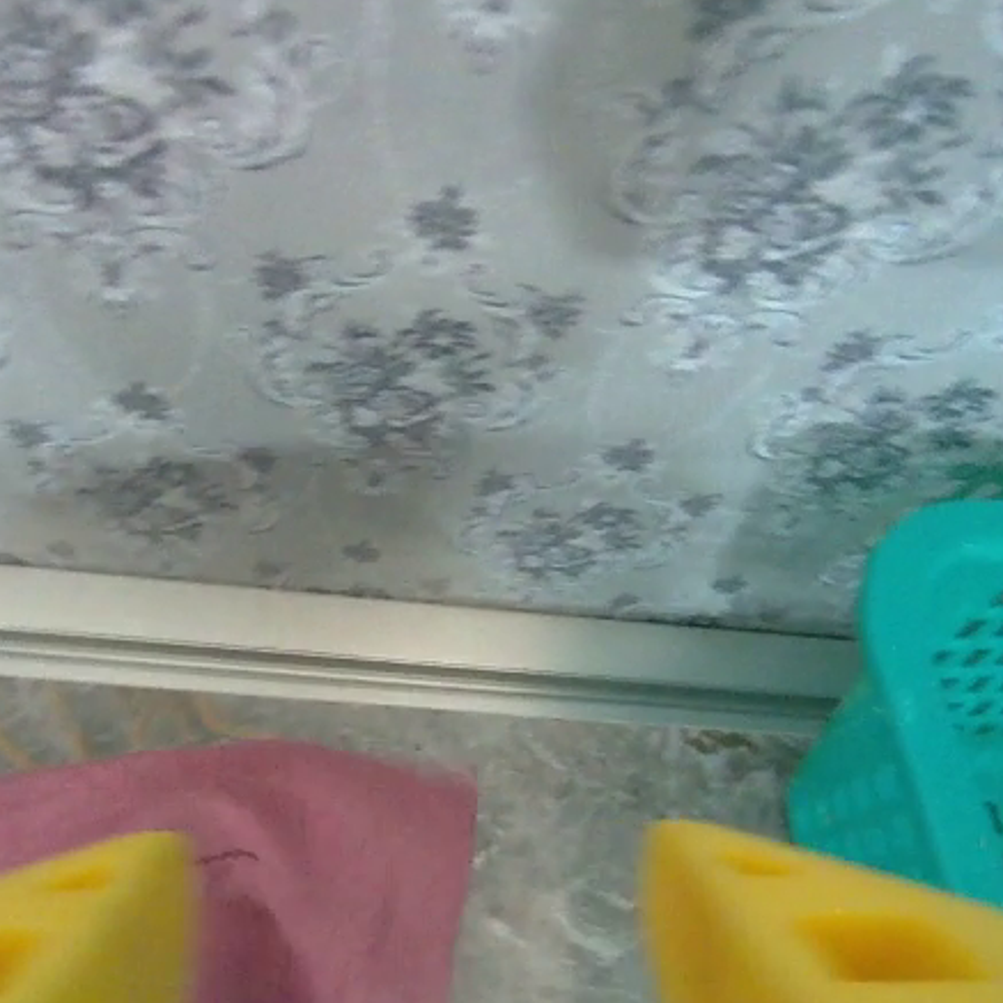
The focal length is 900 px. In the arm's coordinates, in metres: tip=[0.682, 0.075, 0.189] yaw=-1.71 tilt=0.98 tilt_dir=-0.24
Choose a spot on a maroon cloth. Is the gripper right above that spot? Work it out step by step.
Maroon cloth: pixel (336, 852)
Going straight down, the gripper lands at: (322, 978)
Gap right in the image ≈ 0.003 m
Gap up in the image ≈ 0.032 m
Image right, in the arm's axes = (cos(yaw), sin(yaw)) = (cos(-1.71), sin(-1.71)) = (-0.139, -0.990)
Image up, in the arm's axes = (-sin(yaw), cos(yaw)) = (0.990, -0.139)
Move = gap right × image right + gap up × image up = 0.003 × (-0.139, -0.990) + 0.032 × (0.990, -0.139) = (0.031, -0.007) m
Goal = tip + move = (0.682, 0.075) + (0.031, -0.007) = (0.713, 0.068) m
Length of the move = √(0.031² + (-0.007)²) = 0.032 m
Lined up (within 0.02 m)? 0.032 ≥ 0.02, so no
